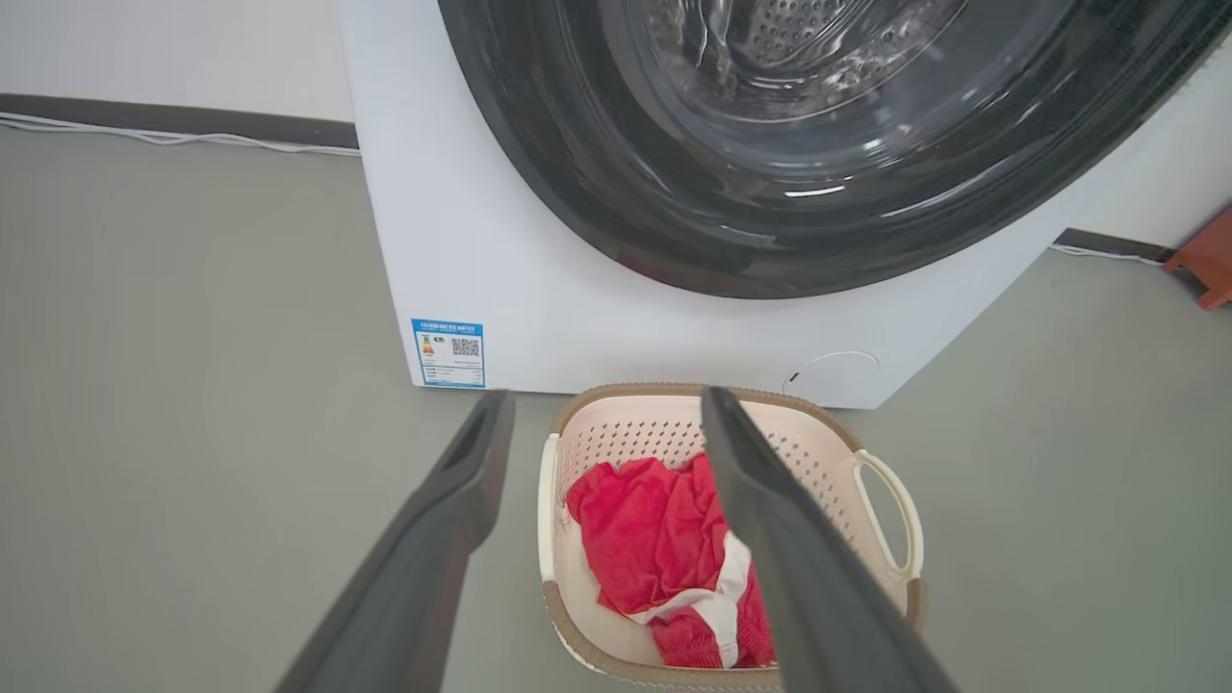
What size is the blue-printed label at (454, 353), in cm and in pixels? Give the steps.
True span ~ 6.8 cm
Endpoints: (418, 353), (483, 353)
Span in the image = 483 - 418 = 65 px
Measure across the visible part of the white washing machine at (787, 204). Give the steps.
True span ~ 58.1 cm
Endpoints: (372, 204), (1084, 204)
Span in the image = 1084 - 372 = 712 px
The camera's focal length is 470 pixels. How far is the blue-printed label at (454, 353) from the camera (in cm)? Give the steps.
Depth = focal length * true span / span in the image = 470 * 6.8 / 65 = 49.2 cm
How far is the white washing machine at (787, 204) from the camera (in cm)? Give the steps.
Depth = focal length * true span / span in the image = 470 * 58.1 / 712 = 38.4 cm
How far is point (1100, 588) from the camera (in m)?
0.510
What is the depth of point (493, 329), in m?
0.463
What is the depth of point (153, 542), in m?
0.404
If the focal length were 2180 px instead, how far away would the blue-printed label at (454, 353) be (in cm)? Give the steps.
Depth = focal length * true span / span in the image = 2180 * 6.8 / 65 = 228.1 cm
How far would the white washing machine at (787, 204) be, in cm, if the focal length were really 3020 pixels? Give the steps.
Depth = focal length * true span / span in the image = 3020 * 58.1 / 712 = 246.4 cm
